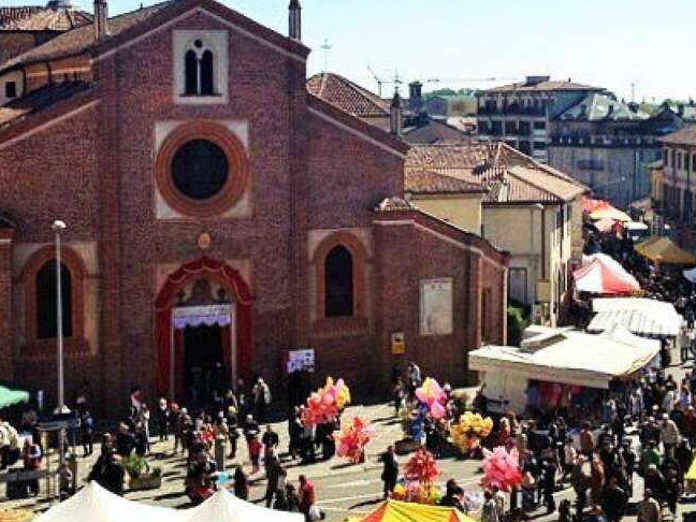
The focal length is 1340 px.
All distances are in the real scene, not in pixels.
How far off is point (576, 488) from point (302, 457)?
7835mm

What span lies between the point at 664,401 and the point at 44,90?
22215 millimetres

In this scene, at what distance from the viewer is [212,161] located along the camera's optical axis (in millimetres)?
38182

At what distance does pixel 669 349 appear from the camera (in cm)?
4477

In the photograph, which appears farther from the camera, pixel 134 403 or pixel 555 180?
pixel 555 180

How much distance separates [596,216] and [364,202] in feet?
123

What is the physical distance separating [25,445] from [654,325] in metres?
19.4

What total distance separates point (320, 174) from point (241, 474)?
14.8 m

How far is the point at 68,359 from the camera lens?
36497 millimetres

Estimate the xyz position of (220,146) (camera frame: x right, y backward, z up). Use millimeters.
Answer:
(-3635, -38158, 3268)

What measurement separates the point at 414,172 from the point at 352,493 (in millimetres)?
21393

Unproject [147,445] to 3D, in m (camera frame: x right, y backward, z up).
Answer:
(-4.74, -31.98, -4.35)

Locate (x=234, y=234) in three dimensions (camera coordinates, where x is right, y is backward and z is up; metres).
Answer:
(-3.24, -38.35, 0.76)

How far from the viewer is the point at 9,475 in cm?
2891

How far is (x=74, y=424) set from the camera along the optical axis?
3258cm

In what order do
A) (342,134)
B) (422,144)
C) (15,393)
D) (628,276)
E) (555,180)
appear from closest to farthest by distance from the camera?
(15,393) < (342,134) < (628,276) < (555,180) < (422,144)

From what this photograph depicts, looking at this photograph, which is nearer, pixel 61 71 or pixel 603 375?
pixel 603 375

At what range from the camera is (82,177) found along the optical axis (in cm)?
3658

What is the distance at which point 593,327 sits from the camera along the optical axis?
4027cm

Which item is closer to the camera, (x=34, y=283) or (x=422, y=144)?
(x=34, y=283)

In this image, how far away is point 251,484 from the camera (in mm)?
29424

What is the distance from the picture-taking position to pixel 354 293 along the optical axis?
40.0m

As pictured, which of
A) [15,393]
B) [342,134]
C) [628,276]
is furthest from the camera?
[628,276]
